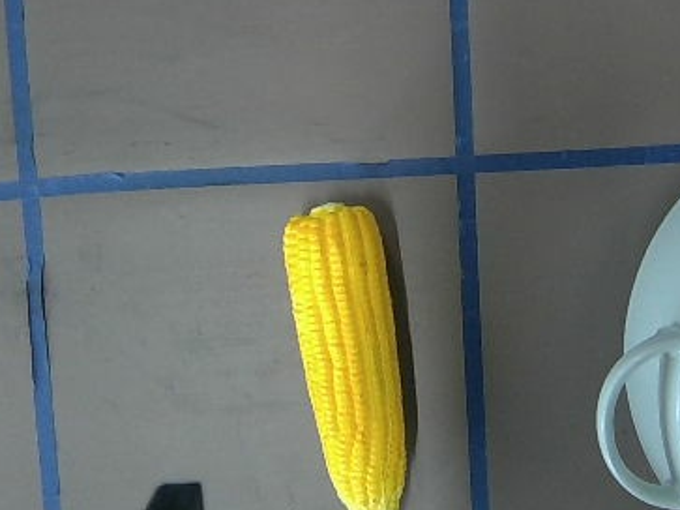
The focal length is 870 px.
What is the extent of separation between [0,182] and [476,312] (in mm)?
270

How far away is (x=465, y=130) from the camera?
46.0 centimetres

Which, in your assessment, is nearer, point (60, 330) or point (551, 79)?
point (551, 79)

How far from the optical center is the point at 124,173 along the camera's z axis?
48.0cm

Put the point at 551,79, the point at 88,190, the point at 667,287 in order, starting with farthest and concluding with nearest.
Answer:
the point at 88,190 → the point at 551,79 → the point at 667,287

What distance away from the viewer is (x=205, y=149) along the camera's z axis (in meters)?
0.474

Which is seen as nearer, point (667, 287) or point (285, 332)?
point (667, 287)

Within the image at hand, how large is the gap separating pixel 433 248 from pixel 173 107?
16.1 cm

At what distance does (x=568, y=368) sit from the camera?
18.62 inches

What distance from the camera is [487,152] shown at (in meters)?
0.461

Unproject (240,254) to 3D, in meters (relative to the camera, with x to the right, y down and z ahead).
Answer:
(-0.054, -0.001, 0.481)

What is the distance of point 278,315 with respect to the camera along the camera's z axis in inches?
19.07

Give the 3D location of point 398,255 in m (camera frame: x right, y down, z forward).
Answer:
(0.032, 0.000, 0.474)

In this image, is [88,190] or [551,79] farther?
[88,190]

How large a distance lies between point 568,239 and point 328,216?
132mm

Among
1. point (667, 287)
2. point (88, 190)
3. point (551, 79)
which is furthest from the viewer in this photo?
point (88, 190)

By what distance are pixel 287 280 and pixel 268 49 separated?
0.126m

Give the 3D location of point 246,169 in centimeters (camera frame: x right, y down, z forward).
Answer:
(-5.1, -4.7, 47.4)

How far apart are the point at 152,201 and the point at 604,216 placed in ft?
0.806

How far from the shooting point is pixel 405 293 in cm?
47.6

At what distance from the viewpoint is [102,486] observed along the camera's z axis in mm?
506

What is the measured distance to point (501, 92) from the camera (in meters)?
0.456

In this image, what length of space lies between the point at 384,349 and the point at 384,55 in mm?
156
